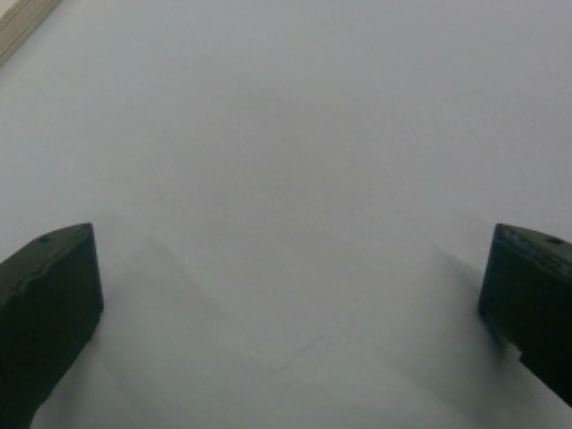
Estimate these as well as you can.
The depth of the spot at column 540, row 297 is 72 mm.
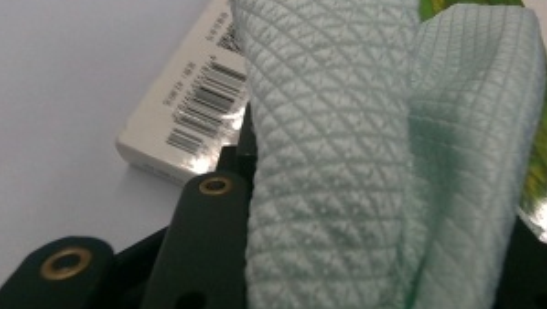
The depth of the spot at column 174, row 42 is 144 mm.
